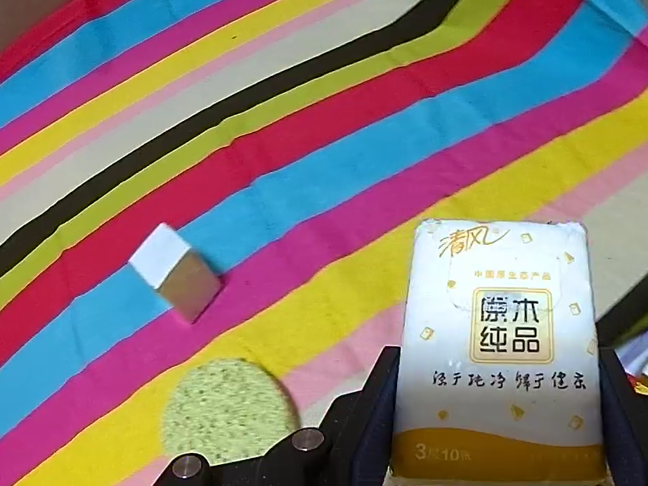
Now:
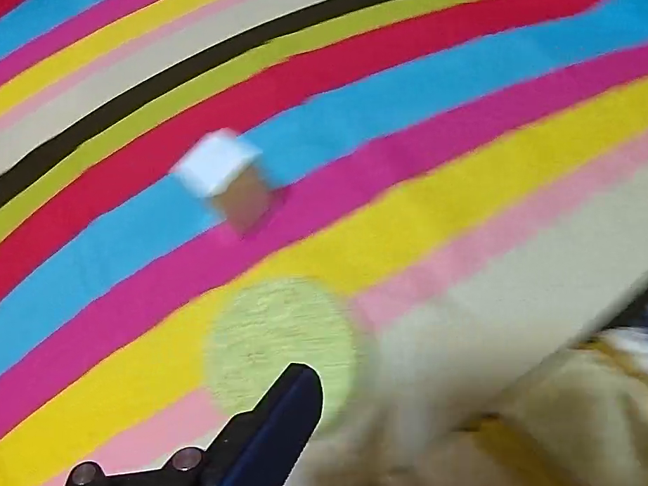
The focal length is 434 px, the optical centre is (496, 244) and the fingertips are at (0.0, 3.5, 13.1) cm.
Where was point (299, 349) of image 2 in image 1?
[240, 424]
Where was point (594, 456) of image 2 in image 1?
out of view
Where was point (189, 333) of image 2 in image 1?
[153, 408]
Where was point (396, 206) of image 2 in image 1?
[328, 285]
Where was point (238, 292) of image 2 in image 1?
[191, 371]
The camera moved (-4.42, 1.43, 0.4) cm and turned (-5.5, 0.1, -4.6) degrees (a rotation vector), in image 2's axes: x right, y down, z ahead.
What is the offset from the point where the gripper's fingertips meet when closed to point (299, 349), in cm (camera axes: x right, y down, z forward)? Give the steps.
Match in image 1: (240, 424)
Lens distortion: too large to triangulate
Estimated depth ≈ 17.7 cm
Right of the camera ≈ -8.9 cm
Down from the camera ≈ 4.7 cm
Offset = (right, down, depth) - fingertips = (-8.9, 4.7, 17.7) - (0.0, 3.5, 13.1) = (-8.9, 1.2, 4.6) cm
Is that point where the fingertips would close? no
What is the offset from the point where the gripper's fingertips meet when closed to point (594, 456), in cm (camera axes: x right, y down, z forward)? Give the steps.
Match in image 1: out of view, so can't triangulate
Estimated depth ≈ 14.0 cm
Right of the camera ≈ 3.5 cm
Down from the camera ≈ 7.6 cm
Offset = (right, down, depth) - fingertips = (3.5, 7.6, 14.0) - (0.0, 3.5, 13.1) = (3.5, 4.1, 0.9) cm
Is that point where the fingertips would close? no
